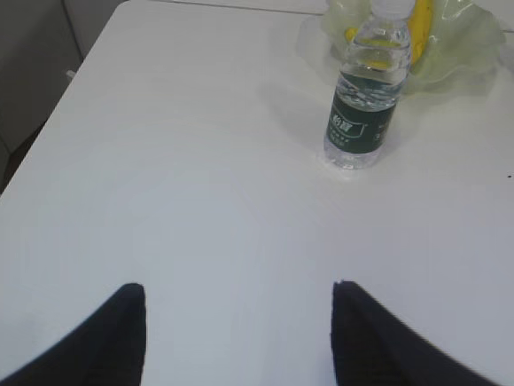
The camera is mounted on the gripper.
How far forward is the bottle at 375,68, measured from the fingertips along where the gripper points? Approx. 28.4 centimeters.
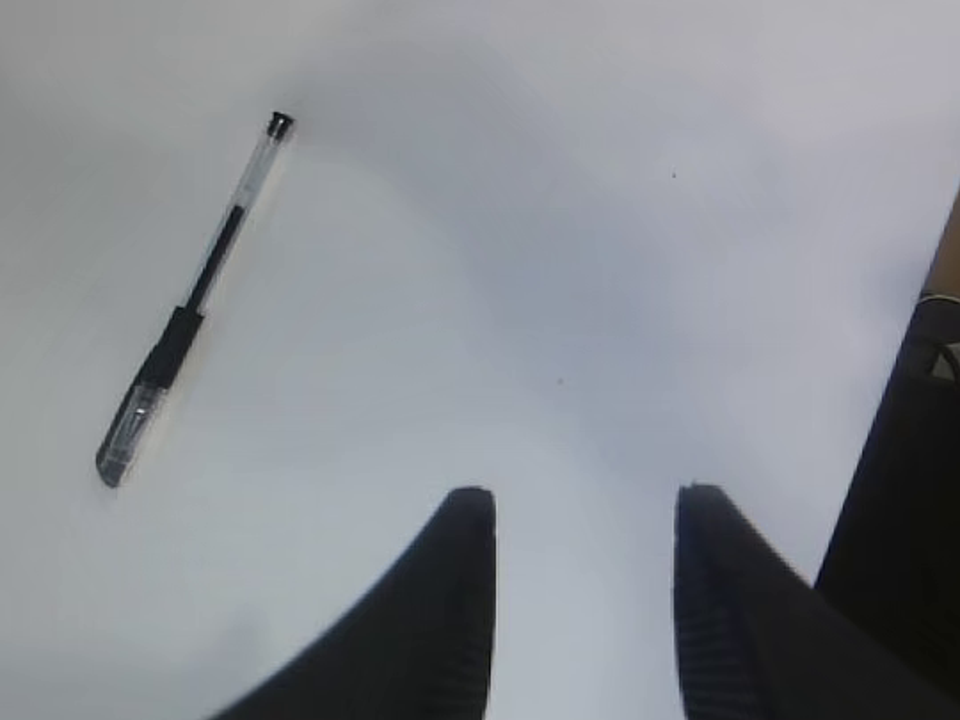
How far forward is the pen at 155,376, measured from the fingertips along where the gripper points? Approx. 18.9 centimeters.
